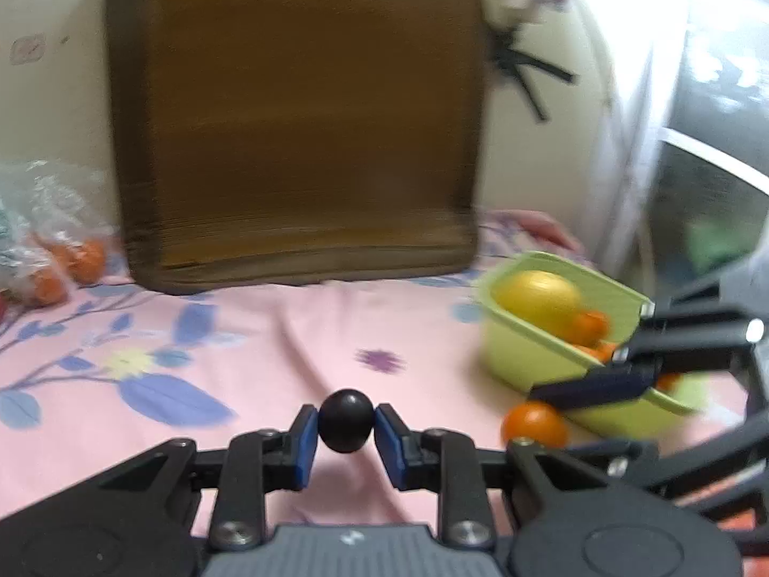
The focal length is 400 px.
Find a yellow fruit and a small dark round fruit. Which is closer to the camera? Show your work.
Yellow fruit: pixel (537, 296), depth ≈ 22.7 cm
Small dark round fruit: pixel (345, 426), depth ≈ 14.8 cm
Compare the depths: 14.8 < 22.7
Closer to the camera: small dark round fruit
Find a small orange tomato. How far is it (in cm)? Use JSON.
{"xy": [534, 425], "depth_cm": 15.3}
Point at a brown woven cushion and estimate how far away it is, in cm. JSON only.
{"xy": [300, 131], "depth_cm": 32.5}
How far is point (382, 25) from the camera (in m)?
0.290
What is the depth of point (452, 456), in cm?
9.4
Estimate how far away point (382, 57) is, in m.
0.309
